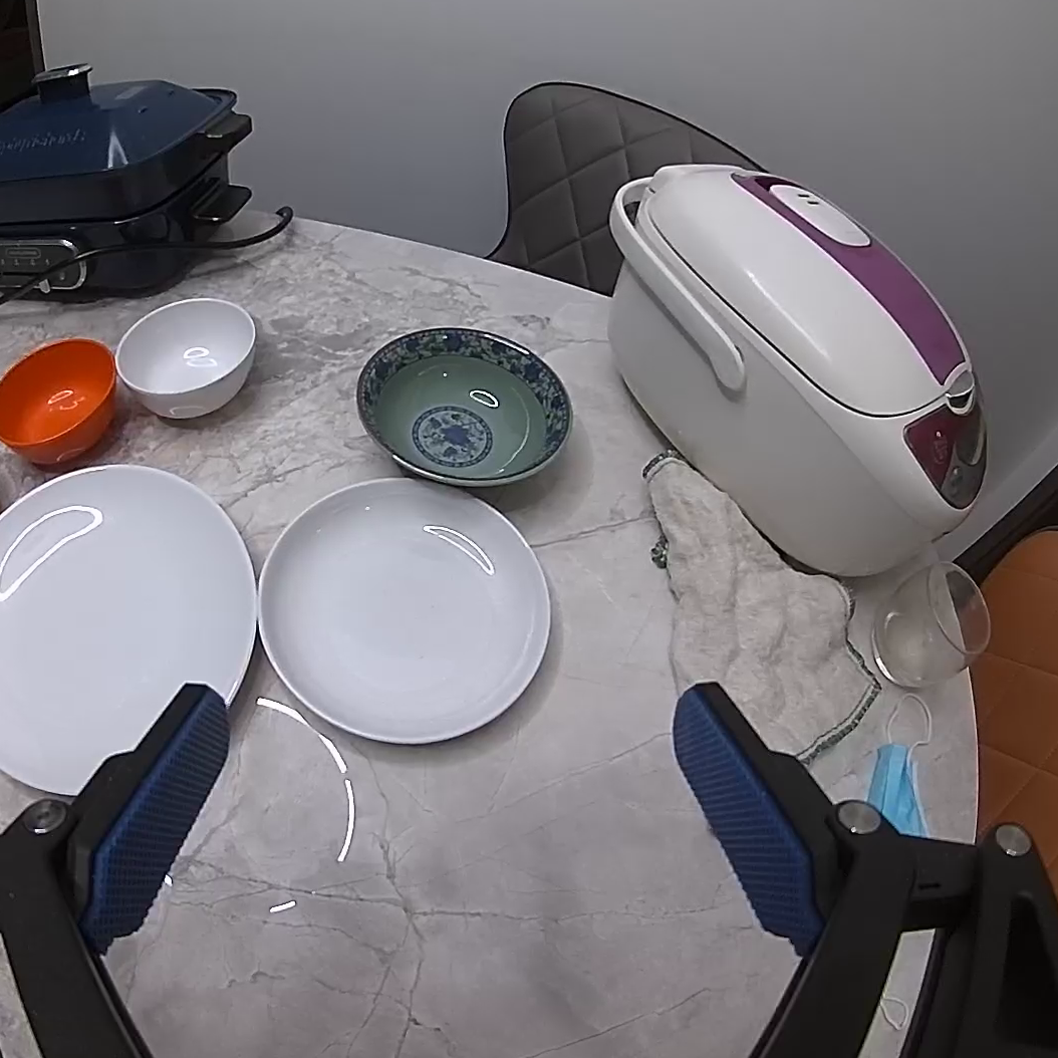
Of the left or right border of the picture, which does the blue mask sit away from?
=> Left
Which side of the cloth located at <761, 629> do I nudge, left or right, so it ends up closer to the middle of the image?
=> Right
